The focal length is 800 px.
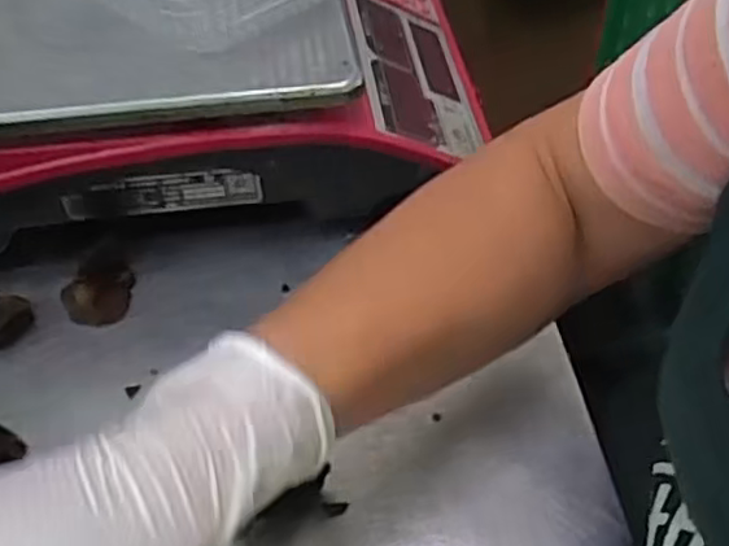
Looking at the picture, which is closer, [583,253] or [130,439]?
[130,439]

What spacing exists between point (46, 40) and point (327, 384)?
0.28 m

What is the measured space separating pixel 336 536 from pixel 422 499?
4.1 centimetres

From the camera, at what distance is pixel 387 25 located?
0.53m

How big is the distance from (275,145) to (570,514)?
0.23 metres

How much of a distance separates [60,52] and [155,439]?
26.9 centimetres

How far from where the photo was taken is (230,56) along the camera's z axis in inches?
16.39

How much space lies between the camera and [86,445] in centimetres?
23.0

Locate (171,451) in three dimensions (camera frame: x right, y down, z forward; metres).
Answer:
(-0.053, 0.050, 0.229)

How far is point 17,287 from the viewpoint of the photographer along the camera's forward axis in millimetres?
464

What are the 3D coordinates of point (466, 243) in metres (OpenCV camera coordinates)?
(0.038, -0.011, 0.297)

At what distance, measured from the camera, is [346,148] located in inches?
16.94

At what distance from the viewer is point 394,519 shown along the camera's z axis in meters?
0.35

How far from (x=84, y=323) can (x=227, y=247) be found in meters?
0.09

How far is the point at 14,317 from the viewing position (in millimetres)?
436

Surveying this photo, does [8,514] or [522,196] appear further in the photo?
[522,196]

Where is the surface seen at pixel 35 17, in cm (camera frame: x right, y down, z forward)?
(-17.4, -13.6, 45.3)

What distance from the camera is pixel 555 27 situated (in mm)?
1578

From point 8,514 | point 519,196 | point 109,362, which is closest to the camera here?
point 8,514

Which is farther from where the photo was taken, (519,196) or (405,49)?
(405,49)

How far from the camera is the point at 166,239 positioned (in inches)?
18.94

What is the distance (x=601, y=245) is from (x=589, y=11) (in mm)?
1418

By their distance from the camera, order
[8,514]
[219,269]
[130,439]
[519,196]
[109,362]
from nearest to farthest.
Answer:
[8,514]
[130,439]
[519,196]
[109,362]
[219,269]
